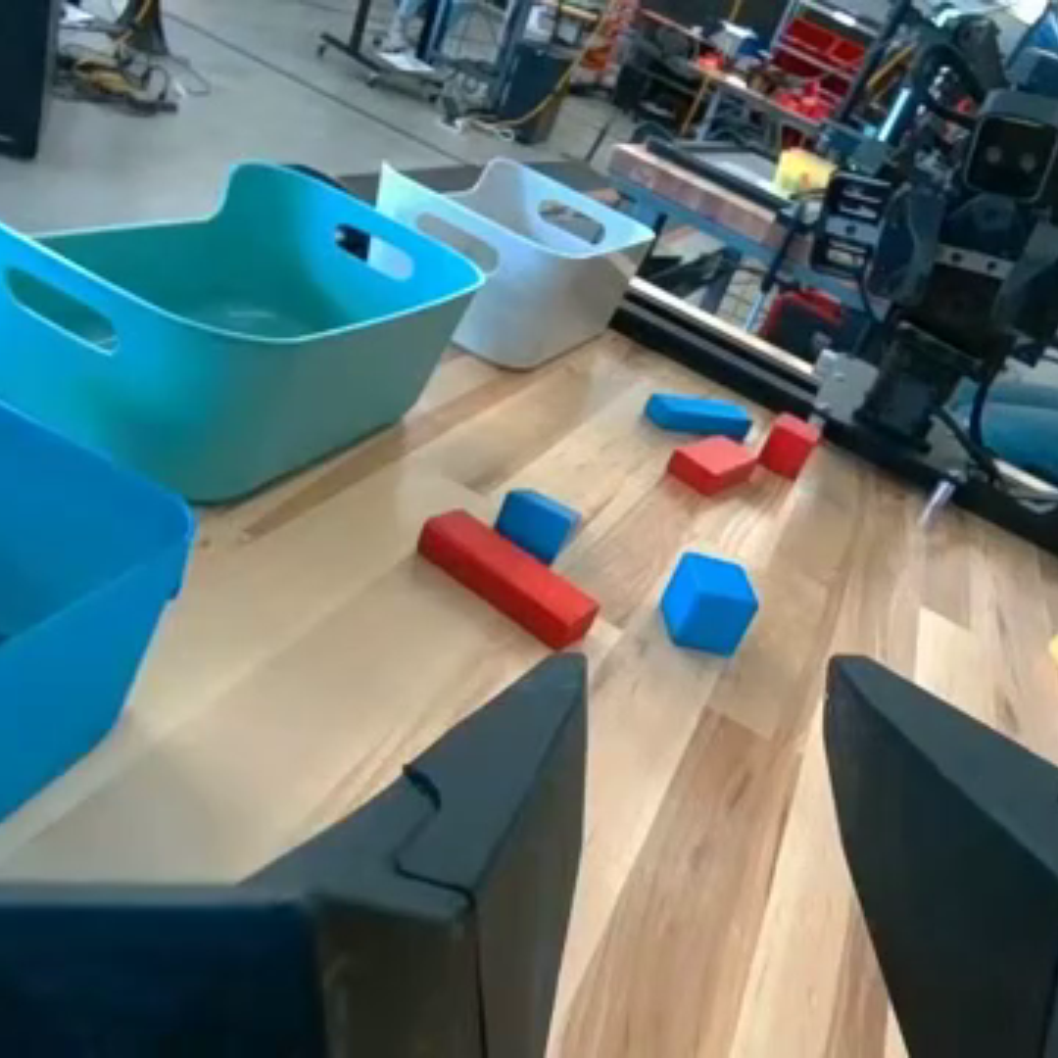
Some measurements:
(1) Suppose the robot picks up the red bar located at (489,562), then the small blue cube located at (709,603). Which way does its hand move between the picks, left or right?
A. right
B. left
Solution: A.
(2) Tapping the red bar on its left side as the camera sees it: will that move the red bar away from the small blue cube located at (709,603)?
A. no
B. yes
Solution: A.
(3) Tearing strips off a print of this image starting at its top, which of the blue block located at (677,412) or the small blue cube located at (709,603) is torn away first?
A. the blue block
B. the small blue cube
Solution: A.
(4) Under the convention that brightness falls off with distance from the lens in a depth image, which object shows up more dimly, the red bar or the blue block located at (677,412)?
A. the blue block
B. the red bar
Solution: A.
